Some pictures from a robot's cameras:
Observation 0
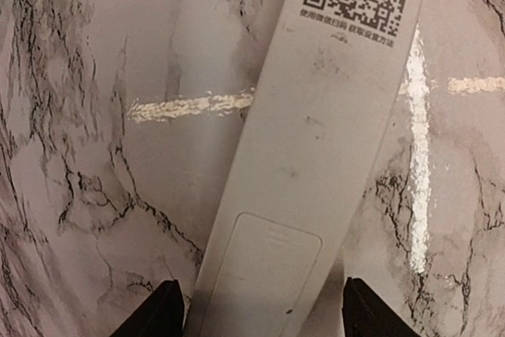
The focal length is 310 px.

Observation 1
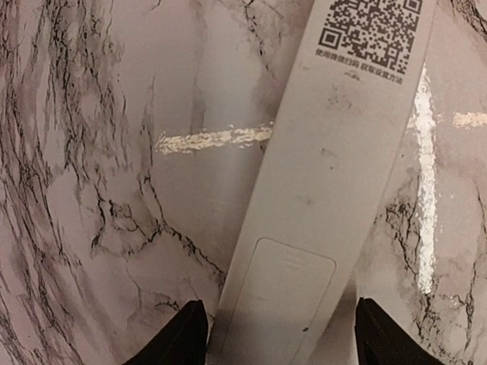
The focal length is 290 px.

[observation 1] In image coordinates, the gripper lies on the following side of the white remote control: left.
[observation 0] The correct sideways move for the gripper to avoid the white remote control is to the left.
